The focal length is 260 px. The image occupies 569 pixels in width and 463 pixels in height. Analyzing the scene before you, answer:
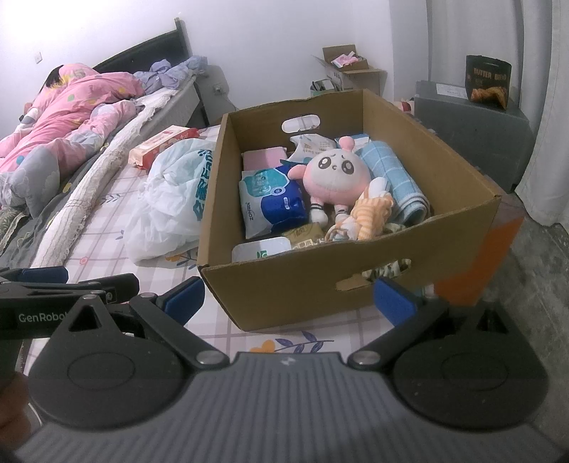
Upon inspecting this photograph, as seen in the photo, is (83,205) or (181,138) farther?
(181,138)

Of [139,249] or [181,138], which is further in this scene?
[181,138]

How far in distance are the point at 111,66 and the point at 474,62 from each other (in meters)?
2.391

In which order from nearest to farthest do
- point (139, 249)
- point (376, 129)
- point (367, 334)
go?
point (367, 334)
point (139, 249)
point (376, 129)

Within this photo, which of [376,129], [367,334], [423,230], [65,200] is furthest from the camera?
[65,200]

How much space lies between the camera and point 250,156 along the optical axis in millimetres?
504

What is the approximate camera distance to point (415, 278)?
25.9cm

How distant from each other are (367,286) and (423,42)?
1727 millimetres

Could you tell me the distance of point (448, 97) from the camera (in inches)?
36.35

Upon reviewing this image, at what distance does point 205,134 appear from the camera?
0.736m

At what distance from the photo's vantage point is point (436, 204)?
1.050 ft

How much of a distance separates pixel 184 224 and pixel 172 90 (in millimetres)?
1295

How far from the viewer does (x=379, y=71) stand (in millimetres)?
1460

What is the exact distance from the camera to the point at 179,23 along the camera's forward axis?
4.811 feet

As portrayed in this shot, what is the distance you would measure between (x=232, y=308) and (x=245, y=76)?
6.670 ft

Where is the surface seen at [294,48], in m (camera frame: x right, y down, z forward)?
(0.035, -1.324, 1.738)

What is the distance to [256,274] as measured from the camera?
21.5 centimetres

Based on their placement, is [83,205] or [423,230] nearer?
[423,230]

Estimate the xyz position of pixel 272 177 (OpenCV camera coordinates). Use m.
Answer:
(-0.027, -0.069, 0.408)

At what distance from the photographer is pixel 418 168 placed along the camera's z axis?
0.352m

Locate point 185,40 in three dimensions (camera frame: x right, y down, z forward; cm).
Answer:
(-79.2, -137.3, 156.4)

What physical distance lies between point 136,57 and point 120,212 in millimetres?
1812

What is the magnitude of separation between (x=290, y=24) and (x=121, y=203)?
1834mm
